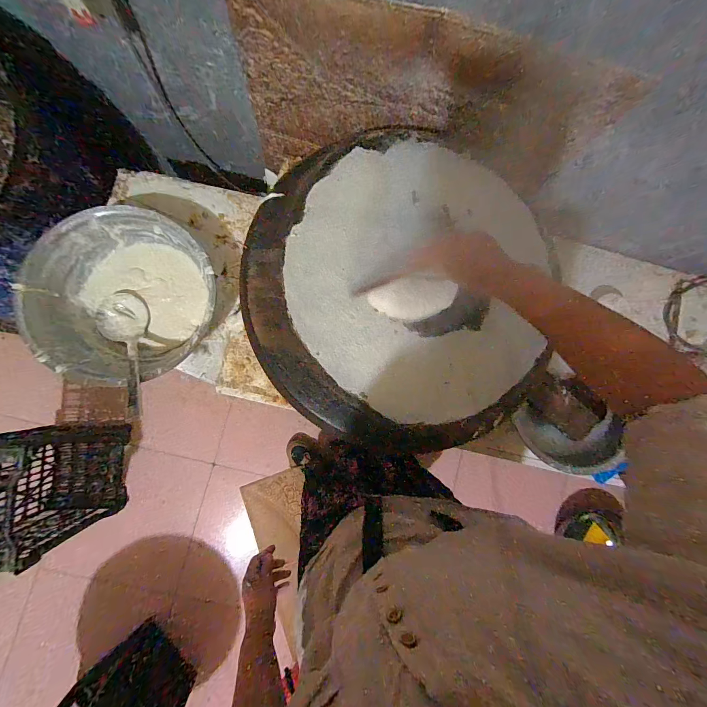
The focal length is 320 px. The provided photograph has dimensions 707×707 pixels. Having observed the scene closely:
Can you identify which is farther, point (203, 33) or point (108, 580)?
point (108, 580)

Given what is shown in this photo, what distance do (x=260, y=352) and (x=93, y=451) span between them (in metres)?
1.224

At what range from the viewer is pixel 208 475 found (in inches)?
51.27

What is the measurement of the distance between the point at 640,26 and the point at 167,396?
1.576 m

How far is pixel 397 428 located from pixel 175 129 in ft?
3.221

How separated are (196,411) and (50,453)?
1.684ft

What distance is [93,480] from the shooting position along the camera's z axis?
49.76 inches

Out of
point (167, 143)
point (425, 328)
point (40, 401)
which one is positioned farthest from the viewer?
point (40, 401)

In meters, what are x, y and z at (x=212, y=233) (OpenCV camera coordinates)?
(-0.356, -0.303, 0.811)

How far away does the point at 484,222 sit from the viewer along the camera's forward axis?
55.3cm

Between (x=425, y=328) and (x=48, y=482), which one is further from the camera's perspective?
(x=48, y=482)

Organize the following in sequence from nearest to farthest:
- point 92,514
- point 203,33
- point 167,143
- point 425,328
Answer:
point 425,328 → point 203,33 → point 167,143 → point 92,514

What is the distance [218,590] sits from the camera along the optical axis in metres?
1.232

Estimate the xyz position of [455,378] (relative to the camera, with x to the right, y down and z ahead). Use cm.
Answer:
(16.9, 4.2, 53.2)

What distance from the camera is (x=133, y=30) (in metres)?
0.613

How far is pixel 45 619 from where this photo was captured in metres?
1.229

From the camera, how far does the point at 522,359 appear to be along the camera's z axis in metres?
0.537

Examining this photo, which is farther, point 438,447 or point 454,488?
point 454,488

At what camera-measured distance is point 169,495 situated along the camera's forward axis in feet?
4.228

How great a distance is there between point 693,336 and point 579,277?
0.344 metres

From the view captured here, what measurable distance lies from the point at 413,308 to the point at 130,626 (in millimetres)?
1542

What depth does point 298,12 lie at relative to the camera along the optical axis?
49.4 cm

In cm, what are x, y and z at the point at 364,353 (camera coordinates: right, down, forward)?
(1.8, 0.0, 51.7)
